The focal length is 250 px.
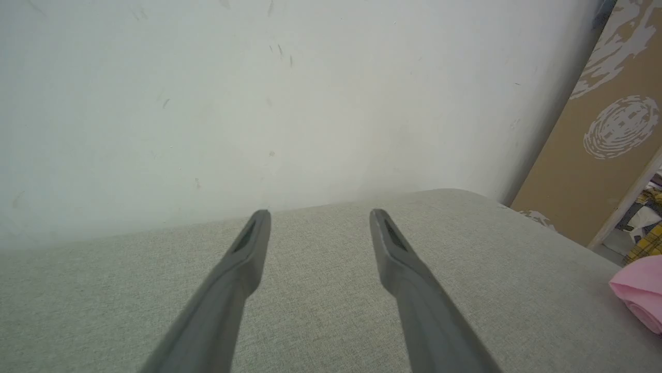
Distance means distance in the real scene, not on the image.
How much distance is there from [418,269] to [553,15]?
3.099 feet

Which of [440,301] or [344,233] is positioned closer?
[440,301]

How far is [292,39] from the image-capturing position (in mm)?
394

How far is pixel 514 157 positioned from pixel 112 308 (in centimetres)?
108.8

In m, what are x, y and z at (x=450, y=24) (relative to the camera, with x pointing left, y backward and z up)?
(-0.245, -0.512, 0.357)

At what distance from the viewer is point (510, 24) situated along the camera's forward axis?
1.918 ft

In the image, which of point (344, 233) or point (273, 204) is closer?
point (344, 233)

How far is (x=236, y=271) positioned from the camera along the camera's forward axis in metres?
0.077

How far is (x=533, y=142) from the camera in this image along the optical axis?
889 millimetres

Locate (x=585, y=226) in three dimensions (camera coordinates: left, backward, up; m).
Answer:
(-0.698, -0.667, -0.080)

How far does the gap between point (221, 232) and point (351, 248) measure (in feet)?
0.499

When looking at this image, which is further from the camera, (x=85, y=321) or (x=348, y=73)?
(x=348, y=73)

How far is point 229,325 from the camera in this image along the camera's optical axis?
2.65 inches

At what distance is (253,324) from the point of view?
192 mm

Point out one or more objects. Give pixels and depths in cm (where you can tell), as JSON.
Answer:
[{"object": "garment", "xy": [641, 290]}, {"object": "white wall", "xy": [258, 103], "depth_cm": 41.6}]

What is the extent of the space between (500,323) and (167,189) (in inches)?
19.11

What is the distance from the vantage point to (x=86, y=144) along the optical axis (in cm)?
33.8

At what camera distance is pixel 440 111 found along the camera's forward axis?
0.609 meters
